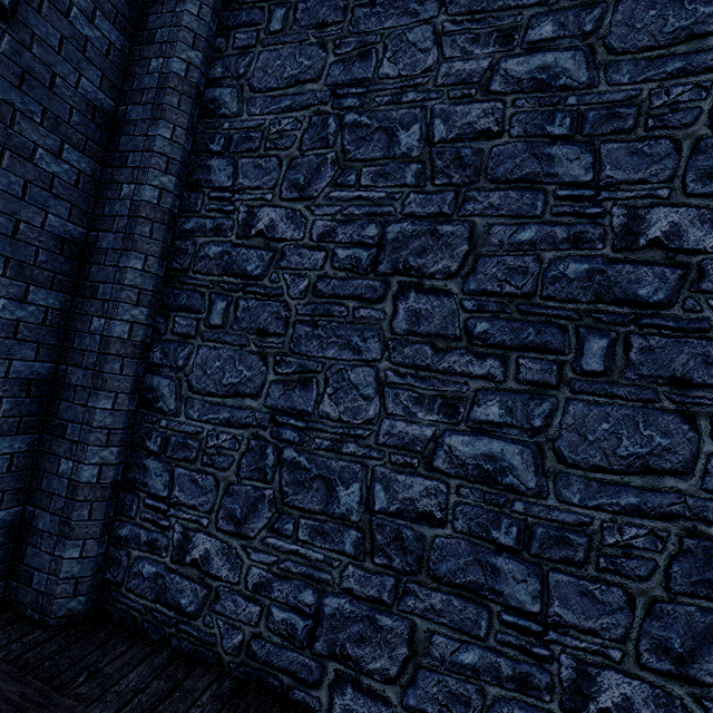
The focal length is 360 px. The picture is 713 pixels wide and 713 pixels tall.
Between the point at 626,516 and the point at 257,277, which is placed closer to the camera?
the point at 626,516

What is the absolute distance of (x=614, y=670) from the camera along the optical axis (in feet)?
8.30

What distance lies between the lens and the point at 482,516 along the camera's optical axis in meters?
2.88

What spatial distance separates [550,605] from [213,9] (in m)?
6.87

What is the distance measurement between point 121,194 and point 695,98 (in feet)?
17.7

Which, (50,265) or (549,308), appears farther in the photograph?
(50,265)

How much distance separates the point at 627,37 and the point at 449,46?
149 centimetres

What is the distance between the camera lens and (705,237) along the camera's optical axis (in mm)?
2693

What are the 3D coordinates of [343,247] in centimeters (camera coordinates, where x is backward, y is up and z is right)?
(-349, 106, -13)

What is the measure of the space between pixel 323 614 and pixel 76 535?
261cm

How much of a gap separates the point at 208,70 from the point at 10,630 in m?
6.21

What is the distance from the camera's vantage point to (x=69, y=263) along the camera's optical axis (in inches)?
151

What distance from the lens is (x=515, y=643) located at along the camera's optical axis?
8.89 feet

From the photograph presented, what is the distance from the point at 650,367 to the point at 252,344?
11.2 feet

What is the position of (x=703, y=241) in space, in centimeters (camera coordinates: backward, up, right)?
(-270, 87, 262)

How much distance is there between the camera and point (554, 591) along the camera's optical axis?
268 cm

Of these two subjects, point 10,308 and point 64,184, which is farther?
point 64,184

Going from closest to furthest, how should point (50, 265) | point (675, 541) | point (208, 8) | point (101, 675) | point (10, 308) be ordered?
1. point (675, 541)
2. point (101, 675)
3. point (10, 308)
4. point (50, 265)
5. point (208, 8)

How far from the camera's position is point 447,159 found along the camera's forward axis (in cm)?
332

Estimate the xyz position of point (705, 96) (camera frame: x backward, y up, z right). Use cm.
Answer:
(-281, 205, 275)

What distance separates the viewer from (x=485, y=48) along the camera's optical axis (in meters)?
3.35

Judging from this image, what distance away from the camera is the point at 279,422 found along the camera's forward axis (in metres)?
3.46

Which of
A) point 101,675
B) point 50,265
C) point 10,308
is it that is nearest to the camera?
point 101,675
